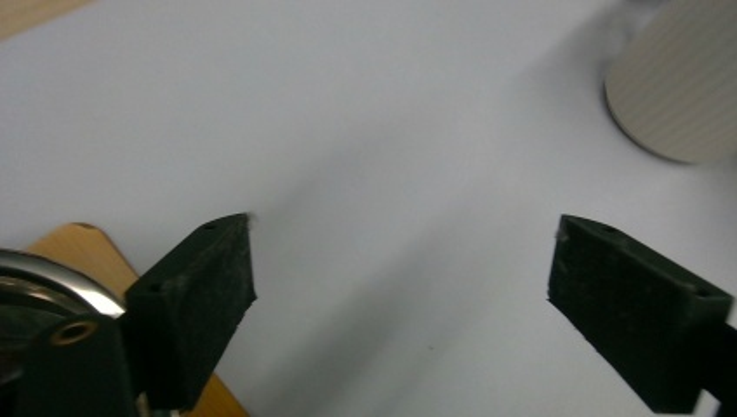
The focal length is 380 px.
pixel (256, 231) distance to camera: 0.175 meters
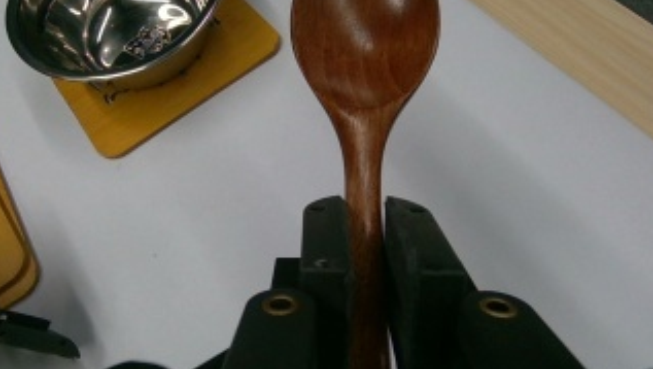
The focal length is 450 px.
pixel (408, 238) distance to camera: 0.083 meters
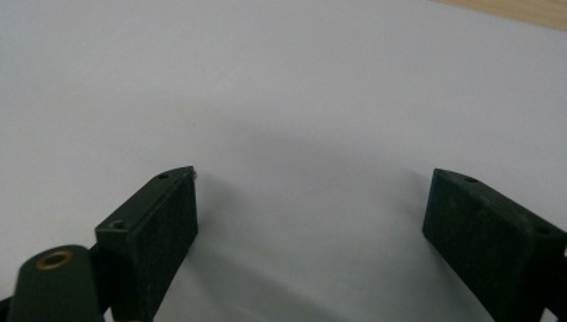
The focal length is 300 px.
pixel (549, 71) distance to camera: 0.139 meters
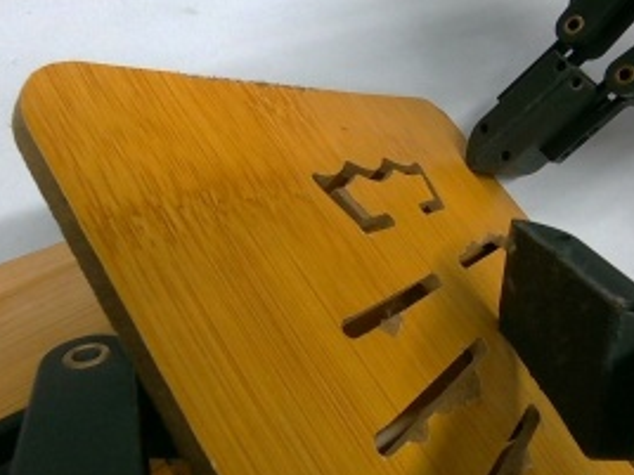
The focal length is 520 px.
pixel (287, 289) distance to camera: 0.073 meters
